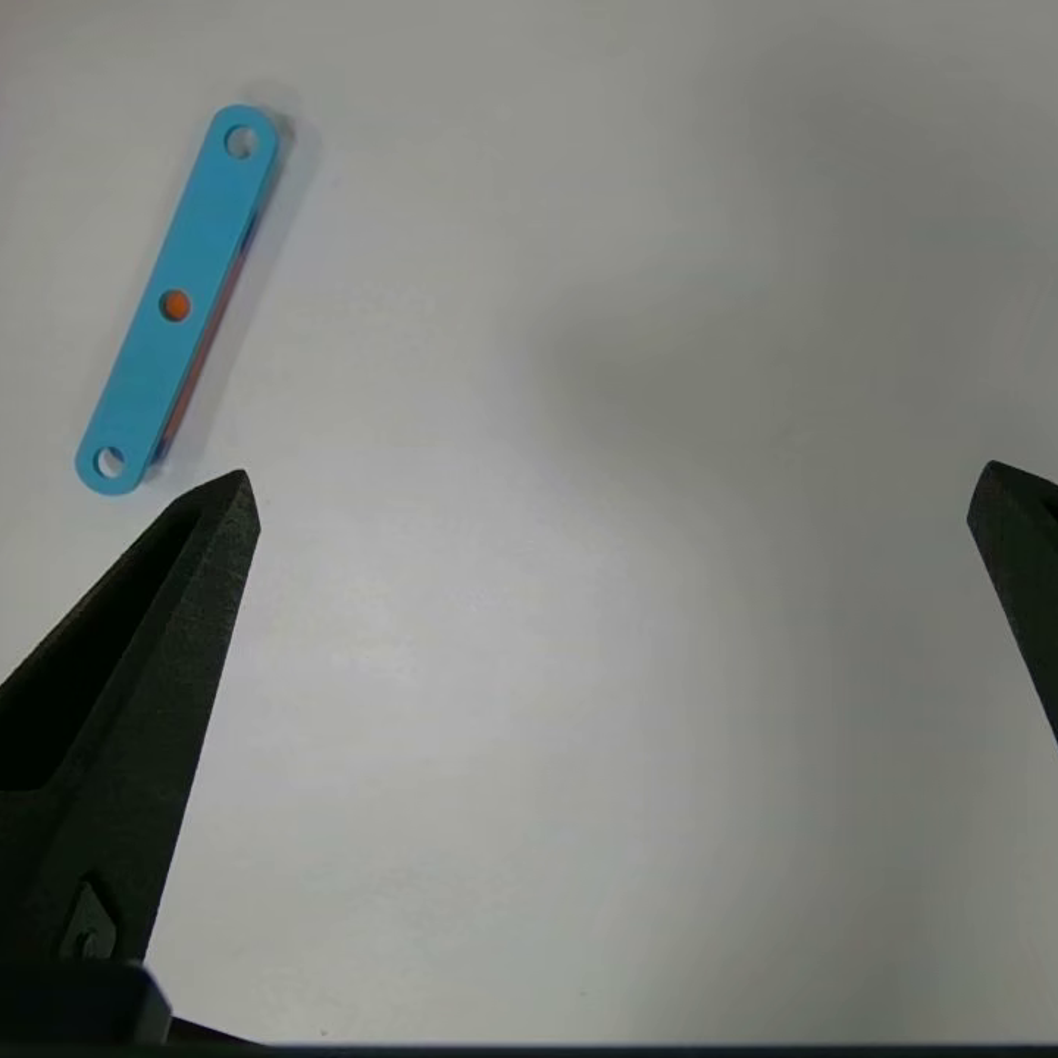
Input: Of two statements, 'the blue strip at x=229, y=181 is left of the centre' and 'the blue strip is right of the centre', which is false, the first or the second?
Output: the second
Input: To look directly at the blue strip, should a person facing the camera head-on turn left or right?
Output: right
